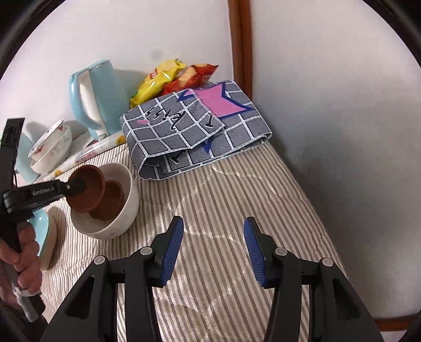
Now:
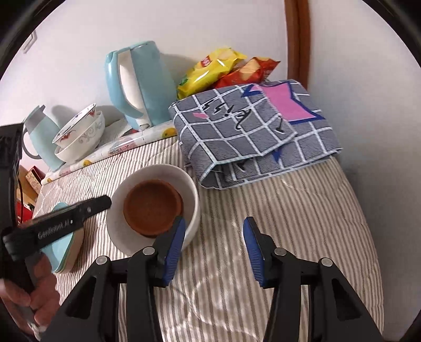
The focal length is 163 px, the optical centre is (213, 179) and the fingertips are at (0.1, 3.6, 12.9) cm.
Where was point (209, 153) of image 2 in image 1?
[143, 149]
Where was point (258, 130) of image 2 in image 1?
[190, 127]
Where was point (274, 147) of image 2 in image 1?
[202, 140]
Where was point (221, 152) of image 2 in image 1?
[153, 148]
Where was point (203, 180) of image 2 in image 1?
[140, 172]
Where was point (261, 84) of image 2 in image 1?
[197, 88]
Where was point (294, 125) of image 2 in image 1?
[224, 119]
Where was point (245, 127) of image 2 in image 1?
[179, 127]
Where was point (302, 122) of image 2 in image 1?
[232, 116]
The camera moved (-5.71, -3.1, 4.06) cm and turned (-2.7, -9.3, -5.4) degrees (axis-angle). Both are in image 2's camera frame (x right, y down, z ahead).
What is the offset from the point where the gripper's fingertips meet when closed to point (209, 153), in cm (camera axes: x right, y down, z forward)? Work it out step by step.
Match in image 1: (143, 149)
Lens distortion: too large to triangulate
Depth: about 19.3 cm
Right of the camera = (x - centre x) * depth / focal length = (209 - 213) * 19.3 / 163 = -0.5 cm
Down from the camera = (y - centre y) * depth / focal length = (153 - 179) * 19.3 / 163 = -3.1 cm
Offset = (right, down, depth) - fingertips = (-0.5, -3.1, 19.3) - (0.1, 3.6, 12.9) = (-0.6, -6.7, 6.4) cm
Is that point where the fingertips would close? no
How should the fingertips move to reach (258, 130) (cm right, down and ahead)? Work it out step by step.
Match in image 1: (190, 127)
Lens distortion: too large to triangulate
Depth: about 24.2 cm
Right of the camera: about 7.1 cm
Down from the camera: about -7.8 cm
Offset = (right, down, depth) - fingertips = (7.1, -7.8, 24.2) - (0.1, 3.6, 12.9) = (7.0, -11.4, 11.3) cm
Is that point where the fingertips would close? no
